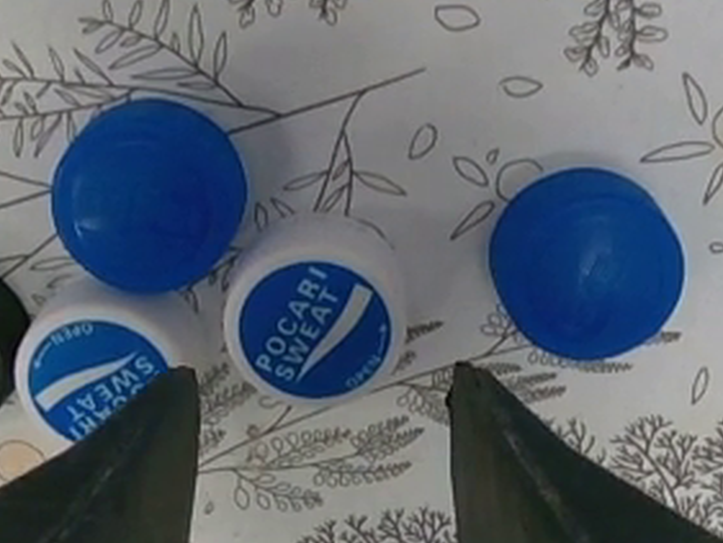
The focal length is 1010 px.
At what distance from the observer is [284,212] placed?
0.170 metres

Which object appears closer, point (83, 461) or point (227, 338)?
point (83, 461)

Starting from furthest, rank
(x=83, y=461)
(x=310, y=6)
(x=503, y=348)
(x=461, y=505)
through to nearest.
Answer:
(x=503, y=348)
(x=310, y=6)
(x=461, y=505)
(x=83, y=461)

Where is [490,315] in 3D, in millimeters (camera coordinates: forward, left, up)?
(178, -22, -8)

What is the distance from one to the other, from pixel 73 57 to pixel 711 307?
4.56 inches

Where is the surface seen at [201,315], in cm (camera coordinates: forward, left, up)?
(17.7, 2.8, -0.8)

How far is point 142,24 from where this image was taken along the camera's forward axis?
15.9 centimetres

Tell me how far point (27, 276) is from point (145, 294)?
2.4 centimetres

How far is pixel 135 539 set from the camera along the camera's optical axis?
0.326 ft

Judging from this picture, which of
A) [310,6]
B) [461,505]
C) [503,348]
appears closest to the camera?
[461,505]

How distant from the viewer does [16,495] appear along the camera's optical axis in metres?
0.095

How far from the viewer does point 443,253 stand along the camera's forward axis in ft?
0.569

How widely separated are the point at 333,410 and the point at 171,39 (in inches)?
2.82

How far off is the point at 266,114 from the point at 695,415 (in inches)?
3.74

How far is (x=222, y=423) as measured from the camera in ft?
0.610

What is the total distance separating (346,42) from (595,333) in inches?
2.42

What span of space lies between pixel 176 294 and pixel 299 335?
0.080 ft

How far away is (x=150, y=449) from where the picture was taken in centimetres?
10.9

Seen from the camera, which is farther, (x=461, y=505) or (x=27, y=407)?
(x=27, y=407)

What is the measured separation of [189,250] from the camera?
0.523 ft

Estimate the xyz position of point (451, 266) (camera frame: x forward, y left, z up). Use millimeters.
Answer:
(174, -15, 1)

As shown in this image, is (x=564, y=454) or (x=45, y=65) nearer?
(x=564, y=454)

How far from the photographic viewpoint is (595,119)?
165 mm
